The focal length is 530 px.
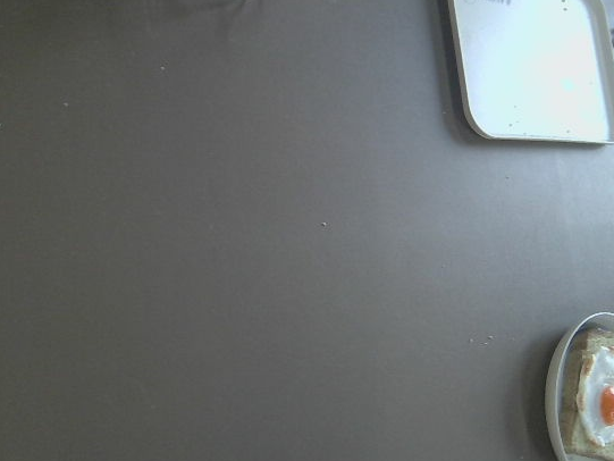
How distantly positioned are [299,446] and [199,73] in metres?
0.294

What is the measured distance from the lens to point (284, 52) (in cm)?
44.7

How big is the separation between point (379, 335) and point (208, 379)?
0.155 metres

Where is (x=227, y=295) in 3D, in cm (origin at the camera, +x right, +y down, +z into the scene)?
(-5.8, 4.8, 38.9)

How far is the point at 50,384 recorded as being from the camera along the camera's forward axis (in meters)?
0.324

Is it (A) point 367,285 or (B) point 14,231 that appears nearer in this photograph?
(B) point 14,231

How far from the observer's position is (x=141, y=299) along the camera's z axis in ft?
1.175

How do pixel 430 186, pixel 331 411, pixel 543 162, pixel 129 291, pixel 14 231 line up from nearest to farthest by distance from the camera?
1. pixel 14 231
2. pixel 129 291
3. pixel 331 411
4. pixel 430 186
5. pixel 543 162

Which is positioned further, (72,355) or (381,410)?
(381,410)

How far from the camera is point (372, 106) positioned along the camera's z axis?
488mm

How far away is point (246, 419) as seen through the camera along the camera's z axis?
383mm

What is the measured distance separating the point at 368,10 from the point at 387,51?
42 mm

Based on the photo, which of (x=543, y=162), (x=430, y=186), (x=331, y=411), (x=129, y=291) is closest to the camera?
(x=129, y=291)

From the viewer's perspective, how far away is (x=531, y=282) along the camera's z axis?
56.7 cm

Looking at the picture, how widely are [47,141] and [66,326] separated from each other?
0.389ft

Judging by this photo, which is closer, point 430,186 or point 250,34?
point 250,34

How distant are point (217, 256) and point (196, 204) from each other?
0.132ft

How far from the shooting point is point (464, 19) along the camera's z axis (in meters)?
0.570

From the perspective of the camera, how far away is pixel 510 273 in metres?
0.551

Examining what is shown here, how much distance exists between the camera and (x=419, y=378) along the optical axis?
0.469m

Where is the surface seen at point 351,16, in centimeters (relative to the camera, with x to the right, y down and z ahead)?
(4.1, -19.9, 49.1)

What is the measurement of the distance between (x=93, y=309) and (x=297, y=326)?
0.150m

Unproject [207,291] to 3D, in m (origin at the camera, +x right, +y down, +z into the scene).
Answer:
(-0.072, 0.044, 0.382)
